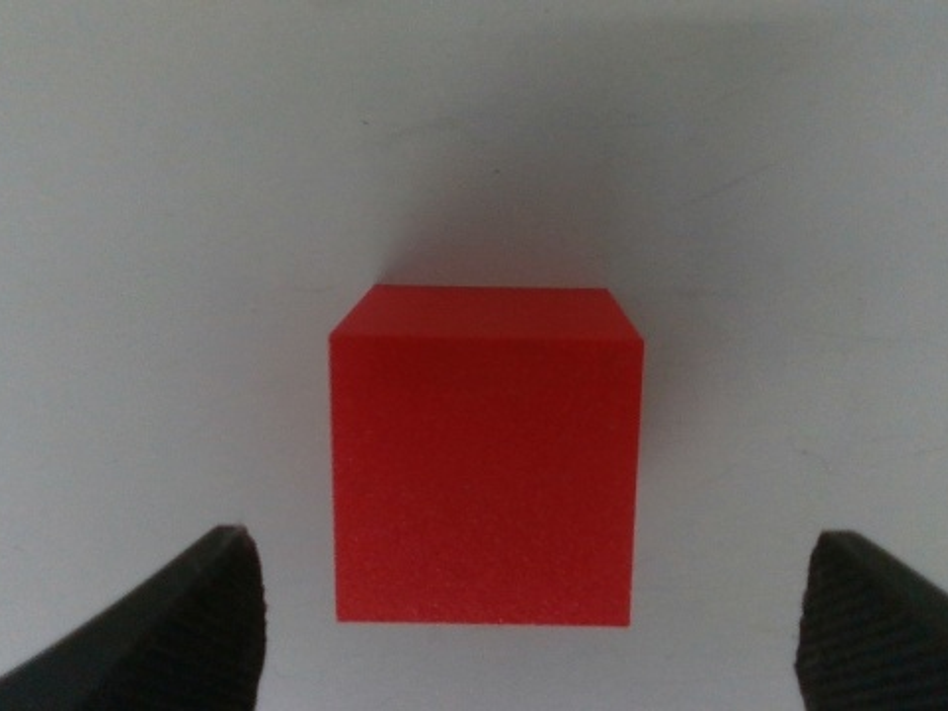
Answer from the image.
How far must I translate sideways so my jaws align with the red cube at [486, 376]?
5 mm left
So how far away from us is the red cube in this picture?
137 mm
